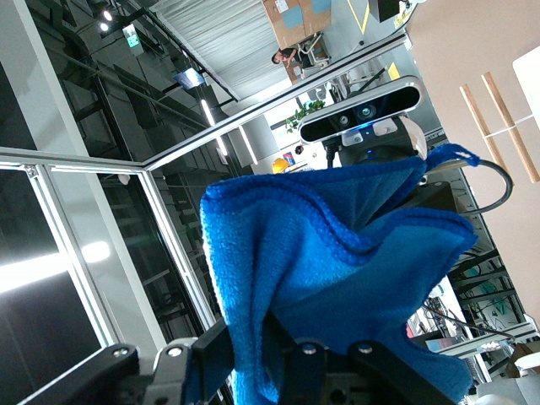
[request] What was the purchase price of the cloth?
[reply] The photo cannot show that.
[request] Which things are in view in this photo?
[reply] The photo shows a blue cloth, black gripper fingers, a camera device, metal framing, ceiling lights, a person in the background and two wooden rods.
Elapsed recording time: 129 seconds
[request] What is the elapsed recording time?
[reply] 129 seconds.
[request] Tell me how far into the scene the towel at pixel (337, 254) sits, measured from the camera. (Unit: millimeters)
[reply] 114 mm
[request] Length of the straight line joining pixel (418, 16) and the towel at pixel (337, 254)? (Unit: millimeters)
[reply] 1162 mm
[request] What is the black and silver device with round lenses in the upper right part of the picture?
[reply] A camera device.
